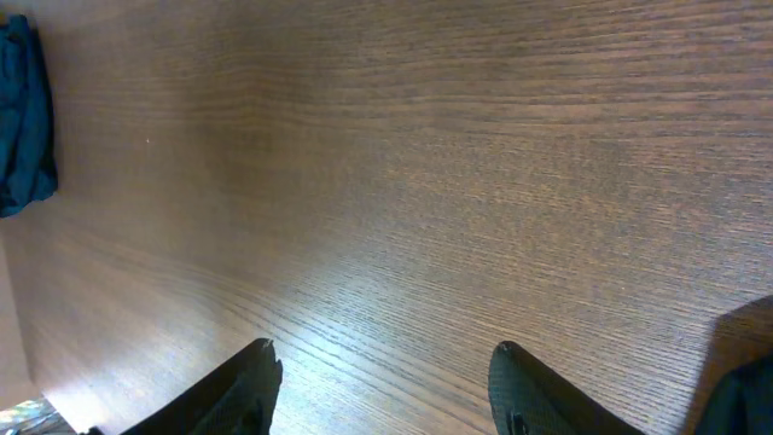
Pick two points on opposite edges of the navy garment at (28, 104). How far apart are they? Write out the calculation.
Actual size ≈ 22.5 cm
Edges: (28, 27), (28, 202)
Apparent size = 202 - 27 = 175 px
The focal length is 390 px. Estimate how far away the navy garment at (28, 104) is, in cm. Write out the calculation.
Depth = focal length · actual size / apparent size = 390 · 22.5 / 175 = 50.1 cm
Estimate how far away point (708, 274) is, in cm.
15.2
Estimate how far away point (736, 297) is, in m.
0.148
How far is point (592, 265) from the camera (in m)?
0.175
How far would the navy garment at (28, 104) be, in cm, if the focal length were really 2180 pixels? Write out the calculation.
Depth = focal length · actual size / apparent size = 2180 · 22.5 / 175 = 280.3 cm
